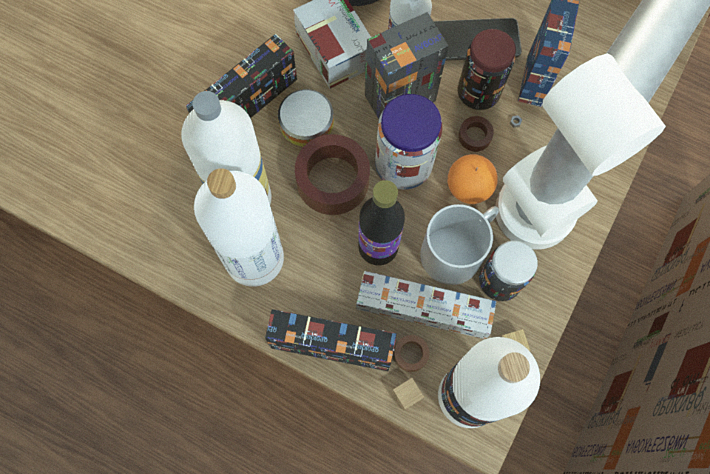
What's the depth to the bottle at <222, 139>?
Roughly 90.2 centimeters

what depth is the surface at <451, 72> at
Roughly 122.7 centimeters

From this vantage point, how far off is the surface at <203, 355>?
Roughly 178.3 centimeters

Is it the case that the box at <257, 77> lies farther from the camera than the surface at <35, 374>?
No

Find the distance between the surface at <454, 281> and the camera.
Roughly 110.6 centimeters

